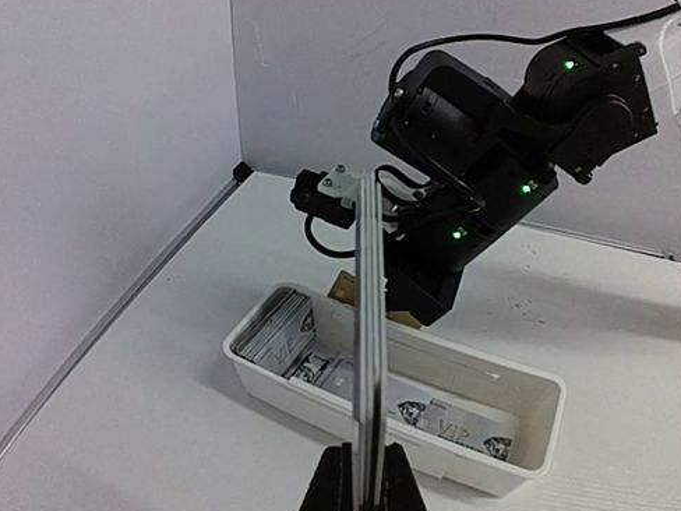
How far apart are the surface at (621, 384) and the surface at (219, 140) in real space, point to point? Best guess: 0.609 m.
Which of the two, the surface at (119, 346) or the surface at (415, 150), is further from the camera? The farther one is the surface at (119, 346).
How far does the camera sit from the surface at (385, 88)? 0.603 m.
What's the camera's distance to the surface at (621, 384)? I'd estimate 0.409 m.
